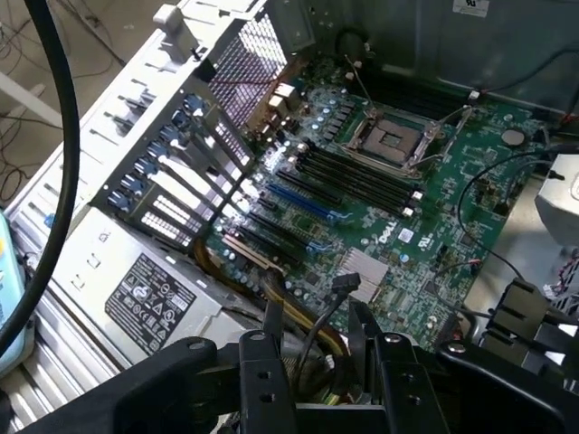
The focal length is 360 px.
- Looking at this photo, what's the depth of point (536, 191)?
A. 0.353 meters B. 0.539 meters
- A. 0.353 meters
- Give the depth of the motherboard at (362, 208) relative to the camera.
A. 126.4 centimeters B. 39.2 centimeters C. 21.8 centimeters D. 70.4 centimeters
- B. 39.2 centimeters
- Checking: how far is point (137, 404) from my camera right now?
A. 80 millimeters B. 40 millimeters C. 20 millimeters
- A. 80 millimeters
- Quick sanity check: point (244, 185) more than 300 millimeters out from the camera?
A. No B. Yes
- B. Yes
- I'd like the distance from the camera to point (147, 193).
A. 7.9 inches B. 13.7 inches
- B. 13.7 inches
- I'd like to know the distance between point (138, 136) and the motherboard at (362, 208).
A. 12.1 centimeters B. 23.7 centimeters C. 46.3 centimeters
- B. 23.7 centimeters
